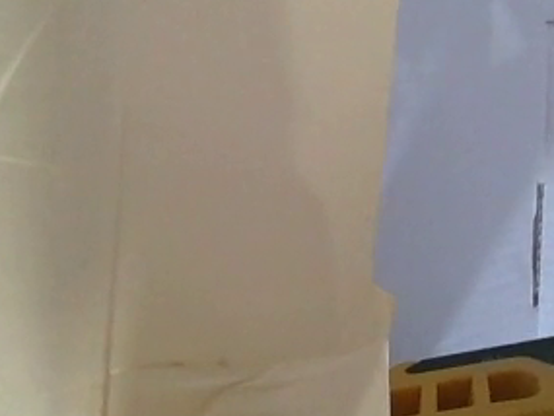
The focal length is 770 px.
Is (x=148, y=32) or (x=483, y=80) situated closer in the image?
(x=148, y=32)

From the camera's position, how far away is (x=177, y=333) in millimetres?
79

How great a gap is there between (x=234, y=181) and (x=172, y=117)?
1.0 centimetres

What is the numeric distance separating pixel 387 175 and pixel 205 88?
0.114 m

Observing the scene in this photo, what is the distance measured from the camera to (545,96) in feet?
0.801

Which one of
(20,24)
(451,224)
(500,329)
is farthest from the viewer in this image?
(500,329)

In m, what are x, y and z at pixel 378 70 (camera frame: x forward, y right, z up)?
(0.092, 0.012, 0.017)

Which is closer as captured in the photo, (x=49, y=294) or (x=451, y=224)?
(x=49, y=294)

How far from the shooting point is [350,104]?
0.090m

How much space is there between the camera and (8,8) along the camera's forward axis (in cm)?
7.3

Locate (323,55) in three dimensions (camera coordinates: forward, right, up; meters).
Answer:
(0.087, 0.005, 0.017)

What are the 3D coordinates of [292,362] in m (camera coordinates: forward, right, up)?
(0.089, 0.002, -0.018)

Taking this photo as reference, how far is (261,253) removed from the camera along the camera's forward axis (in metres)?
0.085

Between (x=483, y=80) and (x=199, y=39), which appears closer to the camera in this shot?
(x=199, y=39)

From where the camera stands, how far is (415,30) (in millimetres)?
188

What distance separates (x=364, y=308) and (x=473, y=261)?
129mm

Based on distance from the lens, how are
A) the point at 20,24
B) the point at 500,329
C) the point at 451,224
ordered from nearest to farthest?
the point at 20,24, the point at 451,224, the point at 500,329

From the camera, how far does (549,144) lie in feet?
0.812

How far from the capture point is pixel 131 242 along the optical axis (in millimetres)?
75

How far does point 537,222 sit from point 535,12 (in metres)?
0.067

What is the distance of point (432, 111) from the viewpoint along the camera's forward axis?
0.196 meters

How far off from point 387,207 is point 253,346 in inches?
4.10
